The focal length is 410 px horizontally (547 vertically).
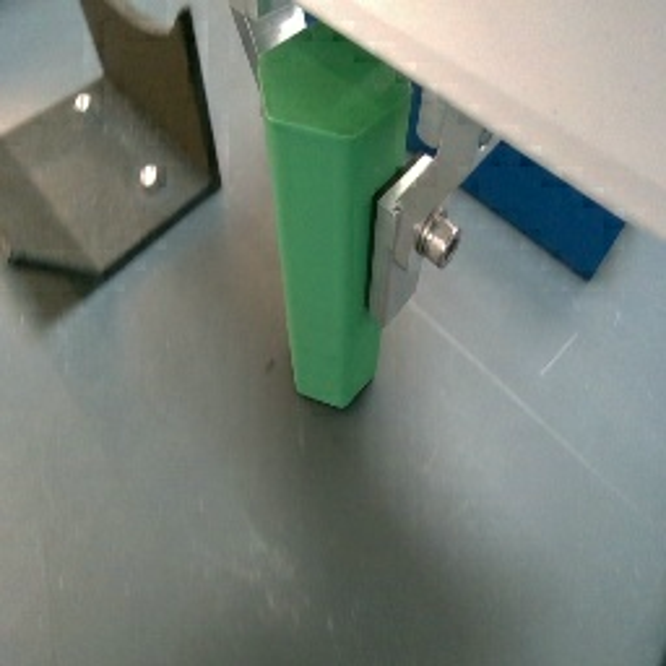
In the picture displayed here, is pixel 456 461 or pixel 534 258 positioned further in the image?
pixel 534 258

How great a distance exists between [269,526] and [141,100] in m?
0.205

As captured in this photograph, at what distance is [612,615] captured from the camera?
0.143 m

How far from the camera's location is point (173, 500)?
159mm

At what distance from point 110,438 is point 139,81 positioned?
158mm

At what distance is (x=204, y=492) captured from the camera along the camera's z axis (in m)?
0.160

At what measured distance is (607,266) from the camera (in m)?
0.213

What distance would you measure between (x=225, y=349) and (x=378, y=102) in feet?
0.380

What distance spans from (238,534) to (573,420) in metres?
0.146

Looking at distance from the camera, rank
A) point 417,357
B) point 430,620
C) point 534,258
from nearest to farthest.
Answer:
point 430,620
point 417,357
point 534,258

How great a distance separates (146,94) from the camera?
0.236 metres

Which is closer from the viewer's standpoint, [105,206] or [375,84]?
[375,84]

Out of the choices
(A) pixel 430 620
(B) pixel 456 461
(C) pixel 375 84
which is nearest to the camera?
(C) pixel 375 84

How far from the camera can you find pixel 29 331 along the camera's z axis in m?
0.192

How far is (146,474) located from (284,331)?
75mm

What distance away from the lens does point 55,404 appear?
0.577 ft

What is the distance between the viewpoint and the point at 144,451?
16.7cm

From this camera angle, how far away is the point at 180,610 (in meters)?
0.143

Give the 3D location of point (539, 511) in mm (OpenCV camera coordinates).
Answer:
(84, 53, 158)

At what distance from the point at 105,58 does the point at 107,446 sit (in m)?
0.193

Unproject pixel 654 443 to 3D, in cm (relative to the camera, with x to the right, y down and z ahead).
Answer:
(14.0, 3.5, 17.1)

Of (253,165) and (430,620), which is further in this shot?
(253,165)

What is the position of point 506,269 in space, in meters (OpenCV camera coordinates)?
(0.095, -0.025, 0.212)
